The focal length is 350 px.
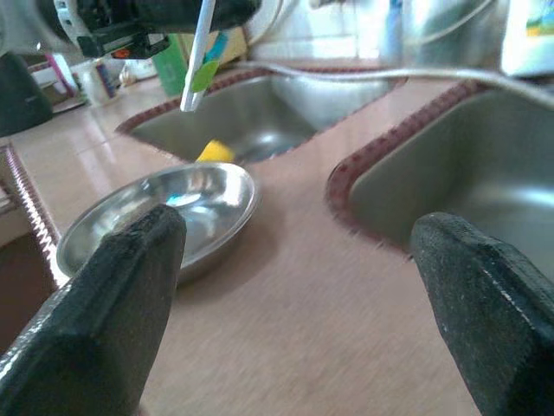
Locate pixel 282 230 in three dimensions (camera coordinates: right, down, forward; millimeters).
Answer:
(4, 20, 253)

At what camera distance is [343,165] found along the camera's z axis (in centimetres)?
30.9

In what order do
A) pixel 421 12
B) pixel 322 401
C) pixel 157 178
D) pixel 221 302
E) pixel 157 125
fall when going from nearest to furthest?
pixel 322 401, pixel 221 302, pixel 157 178, pixel 421 12, pixel 157 125

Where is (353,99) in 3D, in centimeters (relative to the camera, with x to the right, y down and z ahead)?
(12.8, -17.1, 57.8)

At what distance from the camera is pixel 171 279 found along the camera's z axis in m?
0.088

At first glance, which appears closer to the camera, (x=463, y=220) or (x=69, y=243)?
(x=463, y=220)

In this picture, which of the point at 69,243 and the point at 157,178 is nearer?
the point at 69,243

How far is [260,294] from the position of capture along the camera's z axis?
0.678 ft

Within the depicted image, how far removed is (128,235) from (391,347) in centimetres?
13.3

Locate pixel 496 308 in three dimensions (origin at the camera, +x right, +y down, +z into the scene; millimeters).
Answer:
(41, 19, 64)

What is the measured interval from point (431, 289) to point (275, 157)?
0.922ft

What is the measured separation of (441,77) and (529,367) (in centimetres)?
45.3

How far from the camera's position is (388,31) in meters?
0.508

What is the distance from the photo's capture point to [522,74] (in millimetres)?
380

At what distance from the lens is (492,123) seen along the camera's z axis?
41.2 cm

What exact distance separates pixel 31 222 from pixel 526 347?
0.441m

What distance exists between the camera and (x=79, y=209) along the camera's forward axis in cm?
37.4

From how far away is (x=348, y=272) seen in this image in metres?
0.204

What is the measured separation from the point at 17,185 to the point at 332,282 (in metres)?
0.510

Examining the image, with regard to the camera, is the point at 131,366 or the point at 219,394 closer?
the point at 131,366

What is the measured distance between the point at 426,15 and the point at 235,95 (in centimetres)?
42.6

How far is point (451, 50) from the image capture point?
0.411 meters

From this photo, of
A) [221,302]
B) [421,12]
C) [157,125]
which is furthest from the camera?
[157,125]
